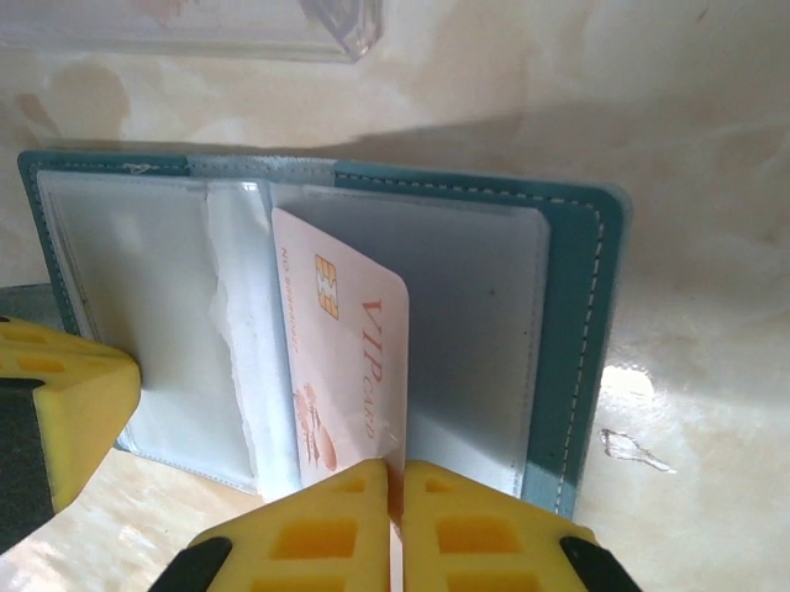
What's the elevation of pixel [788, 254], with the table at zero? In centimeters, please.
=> 0.0
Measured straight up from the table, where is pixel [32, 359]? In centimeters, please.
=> 3.2
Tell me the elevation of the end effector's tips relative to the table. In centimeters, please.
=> 3.3
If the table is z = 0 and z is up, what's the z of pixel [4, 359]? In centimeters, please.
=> 3.8
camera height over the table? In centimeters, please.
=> 10.0
